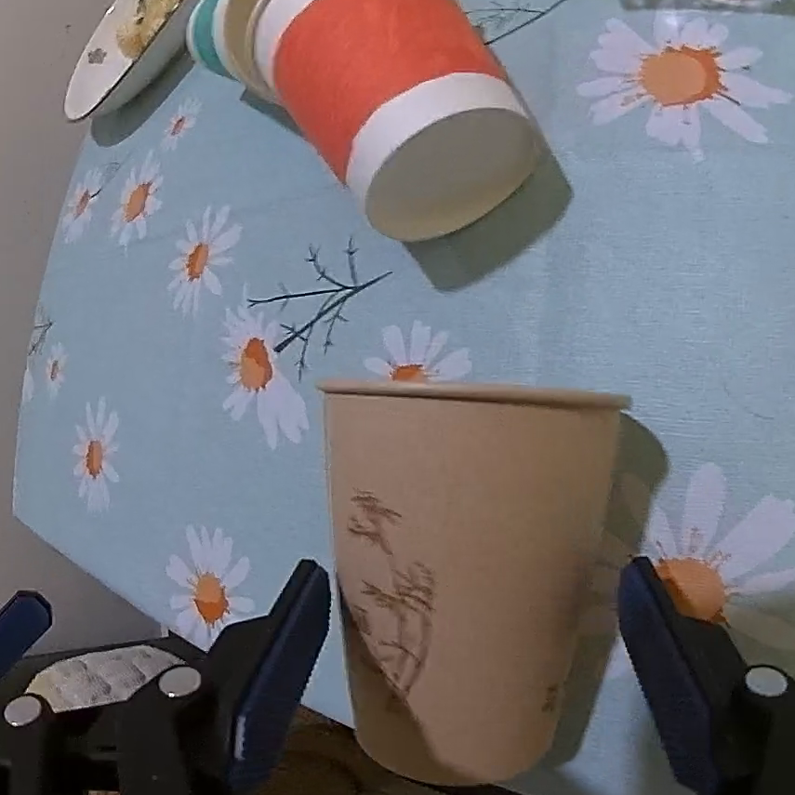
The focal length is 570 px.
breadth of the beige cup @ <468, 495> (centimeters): 5.1
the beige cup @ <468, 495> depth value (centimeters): 9.9
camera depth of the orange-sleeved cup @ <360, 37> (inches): 5.0
